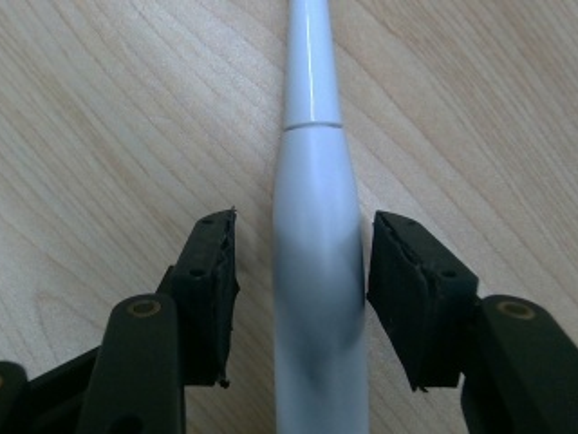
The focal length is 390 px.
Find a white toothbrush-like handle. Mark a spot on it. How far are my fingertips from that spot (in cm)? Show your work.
Where the fingertips would meet: pixel (301, 239), depth: about 11.2 cm
White toothbrush-like handle: pixel (316, 272), depth: about 8.6 cm
Forward = object depth - fingertip depth = 8.6 - 11.2 = -2.6 cm
Right of the fingertips: about 0.1 cm
Down from the fingertips: about 0.6 cm
Straight-line distance = sqrt(forward^2 + right^2 + down^2) = sqrt((-2.6)^2 + 0.1^2 + 0.6^2) = 2.7 cm
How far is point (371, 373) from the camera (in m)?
0.12
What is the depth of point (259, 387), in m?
0.12
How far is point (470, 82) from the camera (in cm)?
11.7
